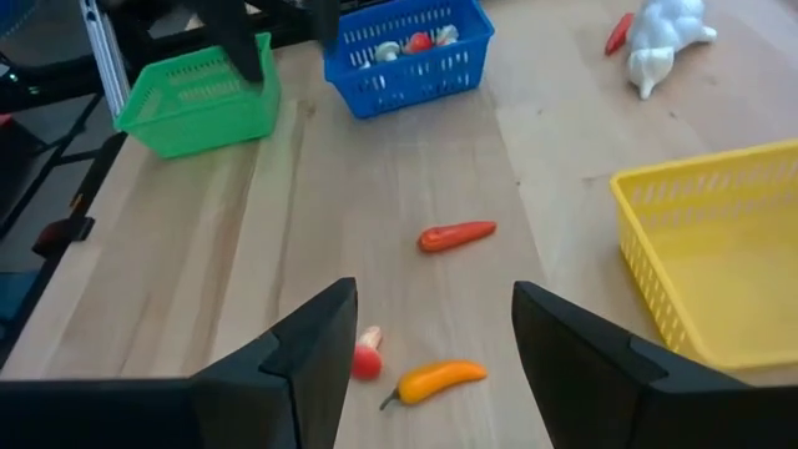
<question>Would you say the red pepper is less than 400 mm from the gripper's fingertips?</question>
<answer>yes</answer>
